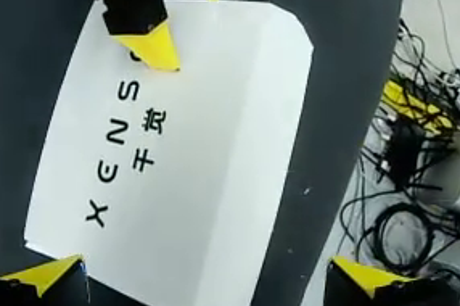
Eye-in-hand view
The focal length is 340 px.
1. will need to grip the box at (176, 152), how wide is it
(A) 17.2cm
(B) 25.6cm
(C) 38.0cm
(A) 17.2cm
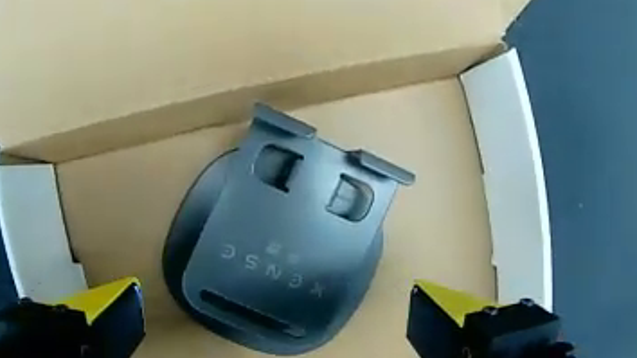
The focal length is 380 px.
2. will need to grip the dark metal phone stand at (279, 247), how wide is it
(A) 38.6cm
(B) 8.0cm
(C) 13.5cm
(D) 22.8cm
(B) 8.0cm
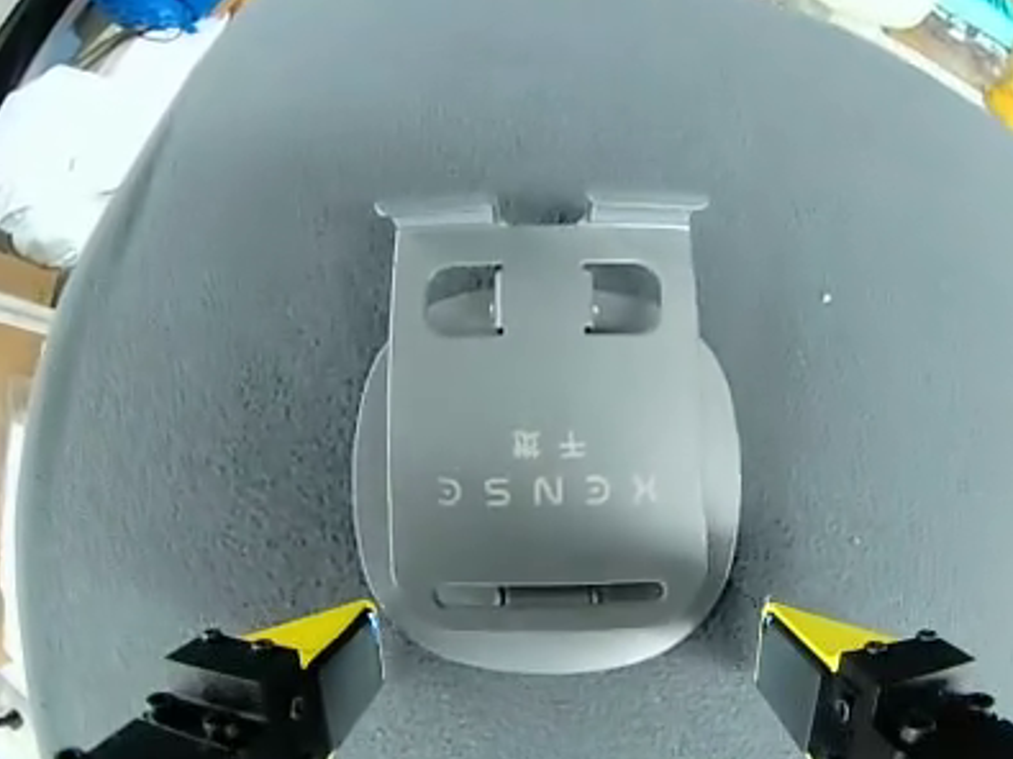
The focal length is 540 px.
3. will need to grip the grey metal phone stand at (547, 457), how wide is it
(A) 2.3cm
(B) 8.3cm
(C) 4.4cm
(B) 8.3cm
